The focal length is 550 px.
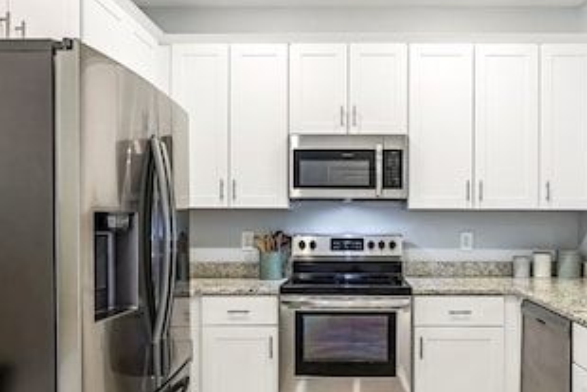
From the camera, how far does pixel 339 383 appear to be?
9.95ft

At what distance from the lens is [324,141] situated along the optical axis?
340 cm

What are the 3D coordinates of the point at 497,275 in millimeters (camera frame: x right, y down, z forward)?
(1390, 543, 3586)

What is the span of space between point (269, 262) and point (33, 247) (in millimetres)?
2144

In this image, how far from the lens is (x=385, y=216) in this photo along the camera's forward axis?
368 centimetres

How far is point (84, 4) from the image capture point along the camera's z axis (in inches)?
101

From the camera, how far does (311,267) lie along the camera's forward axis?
3.48 metres

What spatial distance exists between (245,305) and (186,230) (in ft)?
3.00

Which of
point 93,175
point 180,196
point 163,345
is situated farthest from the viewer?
point 180,196

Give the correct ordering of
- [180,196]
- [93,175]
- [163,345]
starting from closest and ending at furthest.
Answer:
1. [93,175]
2. [163,345]
3. [180,196]

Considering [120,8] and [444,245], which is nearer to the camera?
[120,8]

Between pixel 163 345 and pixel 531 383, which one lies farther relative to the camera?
pixel 531 383

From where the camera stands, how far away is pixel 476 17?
3.68m

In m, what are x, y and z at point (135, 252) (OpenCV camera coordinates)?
(-0.50, 0.19, 1.81)

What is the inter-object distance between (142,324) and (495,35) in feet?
8.96

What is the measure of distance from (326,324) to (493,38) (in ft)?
6.62

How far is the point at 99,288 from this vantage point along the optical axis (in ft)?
5.53

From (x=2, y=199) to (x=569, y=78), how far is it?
10.2ft

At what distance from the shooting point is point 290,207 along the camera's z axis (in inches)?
143

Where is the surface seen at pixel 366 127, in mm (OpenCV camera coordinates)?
(465, -418, 3407)

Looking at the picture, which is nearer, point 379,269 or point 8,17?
point 8,17

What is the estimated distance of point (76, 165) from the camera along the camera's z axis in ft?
5.07

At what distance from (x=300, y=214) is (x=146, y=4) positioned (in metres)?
1.73
